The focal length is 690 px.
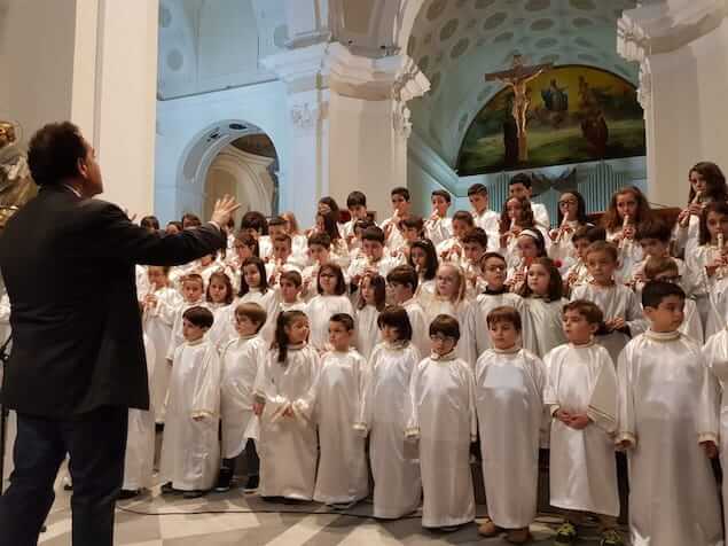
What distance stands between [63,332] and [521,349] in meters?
2.72

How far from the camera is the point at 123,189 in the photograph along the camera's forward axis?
6000mm

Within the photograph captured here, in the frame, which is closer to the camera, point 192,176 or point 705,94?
point 705,94

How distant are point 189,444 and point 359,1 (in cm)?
918

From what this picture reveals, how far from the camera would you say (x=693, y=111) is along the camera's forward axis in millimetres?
9695

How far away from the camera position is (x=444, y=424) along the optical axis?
421cm

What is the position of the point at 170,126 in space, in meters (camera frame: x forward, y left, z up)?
(14.59, 4.08, 3.08)

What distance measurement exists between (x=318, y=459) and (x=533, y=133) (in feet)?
53.5

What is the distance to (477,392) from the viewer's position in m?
4.18

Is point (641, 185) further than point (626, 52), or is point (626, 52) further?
point (641, 185)

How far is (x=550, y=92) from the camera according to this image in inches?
750

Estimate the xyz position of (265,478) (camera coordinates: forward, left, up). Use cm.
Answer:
(467, 66, -139)

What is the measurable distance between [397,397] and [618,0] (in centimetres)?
1438

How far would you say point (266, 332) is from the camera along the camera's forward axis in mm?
5781

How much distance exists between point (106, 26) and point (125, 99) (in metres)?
0.60

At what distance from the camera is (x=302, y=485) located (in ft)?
15.3

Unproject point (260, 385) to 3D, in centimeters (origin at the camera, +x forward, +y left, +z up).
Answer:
(485, 72, -79)

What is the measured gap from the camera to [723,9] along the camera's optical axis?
8883 millimetres

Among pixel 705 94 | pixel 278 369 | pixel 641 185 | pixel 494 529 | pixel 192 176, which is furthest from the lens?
pixel 641 185

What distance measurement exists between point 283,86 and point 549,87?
8941 mm

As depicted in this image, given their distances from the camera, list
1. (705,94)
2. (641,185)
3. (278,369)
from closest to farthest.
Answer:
(278,369), (705,94), (641,185)

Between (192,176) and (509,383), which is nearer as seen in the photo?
(509,383)

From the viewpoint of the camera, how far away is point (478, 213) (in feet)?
22.4
